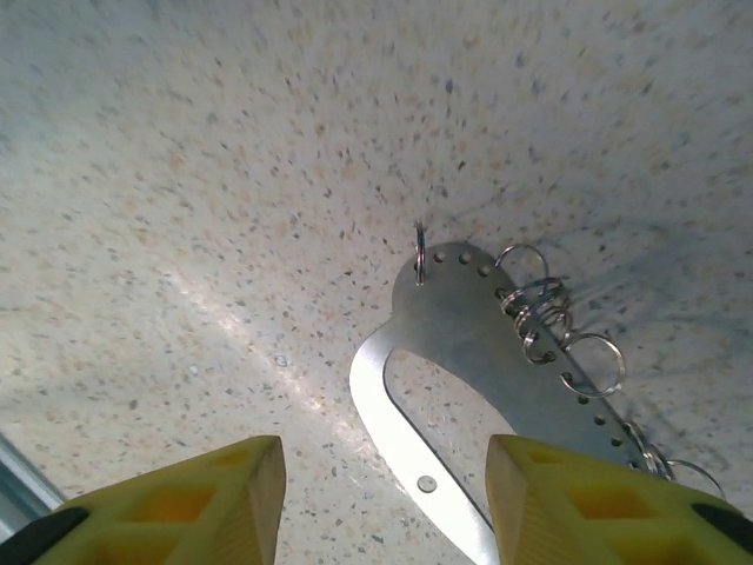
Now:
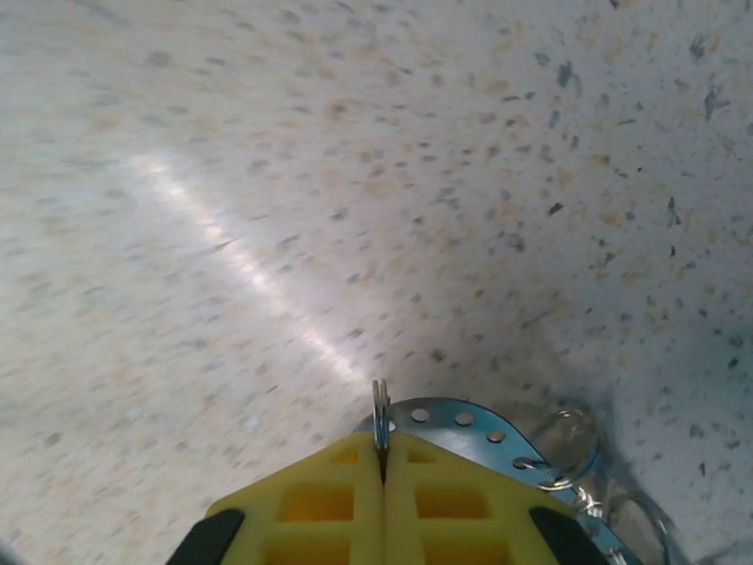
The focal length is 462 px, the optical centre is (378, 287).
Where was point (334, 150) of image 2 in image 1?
[321, 153]
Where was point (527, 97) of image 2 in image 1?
[430, 102]
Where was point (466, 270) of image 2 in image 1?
[414, 215]
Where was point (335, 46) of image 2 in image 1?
[315, 93]
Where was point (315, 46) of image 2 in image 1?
[304, 95]
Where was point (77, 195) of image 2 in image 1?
[158, 211]
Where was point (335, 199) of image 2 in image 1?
[324, 184]
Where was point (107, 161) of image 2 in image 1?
[179, 185]
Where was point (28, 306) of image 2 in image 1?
[121, 297]
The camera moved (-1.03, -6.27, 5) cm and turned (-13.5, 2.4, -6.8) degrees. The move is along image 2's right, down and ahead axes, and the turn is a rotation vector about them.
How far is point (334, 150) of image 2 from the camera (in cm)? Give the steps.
Same point in image 1: (321, 153)
Lens distortion: small
Without the rotation = (321, 153) rotated by (13.5, -2.4, 6.8) degrees = (319, 15)
Shift in y = 15 - 150 = -135 px
Pixels from centre = 15 - 287 = -272 px
Depth = (focal length * move down - pixels from centre * move ahead) / shift = (462 * (-6.27) - (-272) * 5) / (-135) = (-2896.74 - (-1360)) / (-135) = -1536.74 / (-135) = 11.4 cm
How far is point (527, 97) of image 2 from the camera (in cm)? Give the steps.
Same point in image 1: (430, 102)
Lens distortion: small
Without the rotation = (430, 102) rotated by (13.5, -2.4, 6.8) degrees = (447, -31)
Shift in y = -31 - 97 = -128 px
Pixels from centre = -31 - 287 = -318 px
Depth = (focal length * move down - pixels from centre * move ahead) / shift = (462 * (-6.27) - (-318) * 5) / (-128) = (-2896.74 - (-1590)) / (-128) = -1306.74 / (-128) = 10.2 cm
